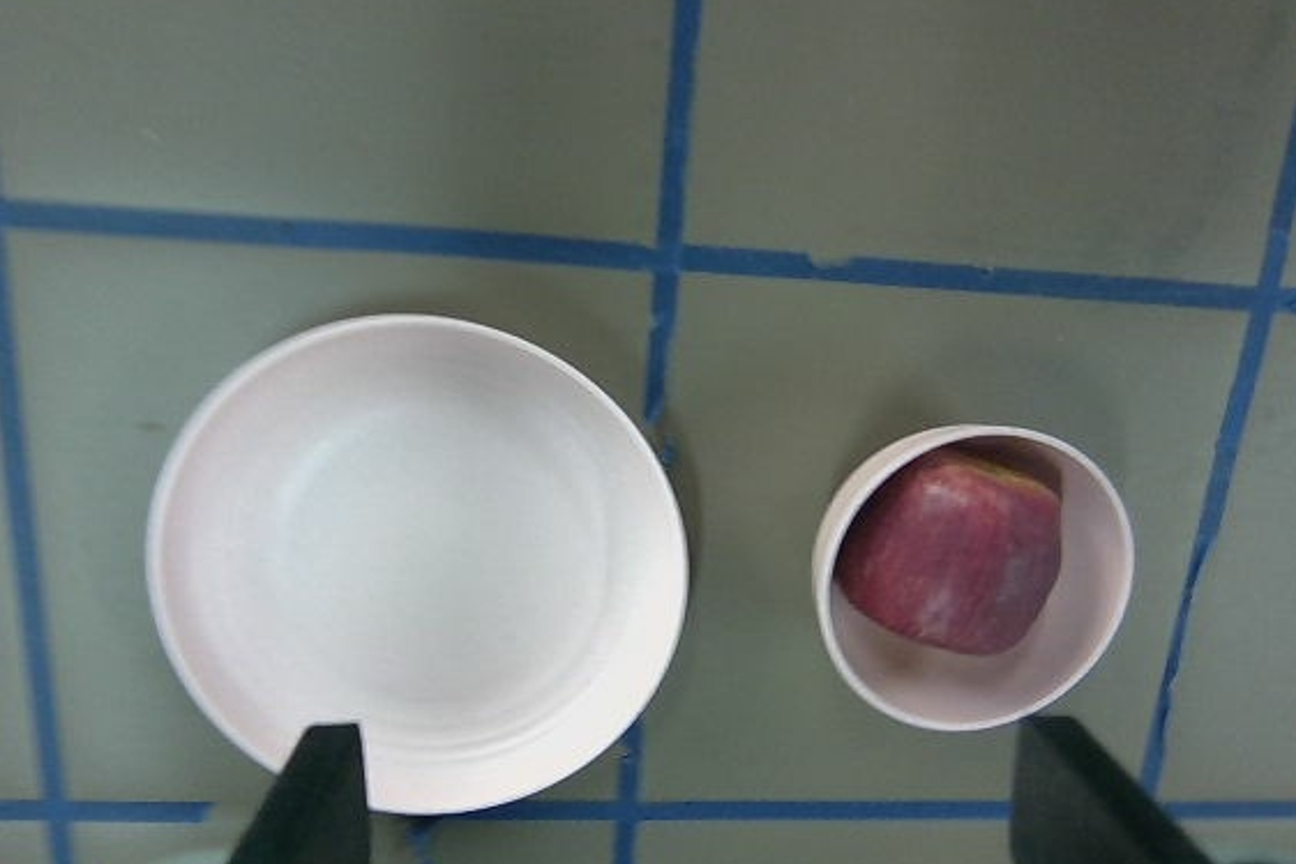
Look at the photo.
- Turning the image 90 degrees counterclockwise, in which half would the apple land, top or bottom?
= top
- From which side should air be blown at the apple to move it toward the photo's middle, left or right?
= right
- Moving the plate at pixel (418, 540) away from the photo's centre by pulling: which side is the puller on, left or right?
= left
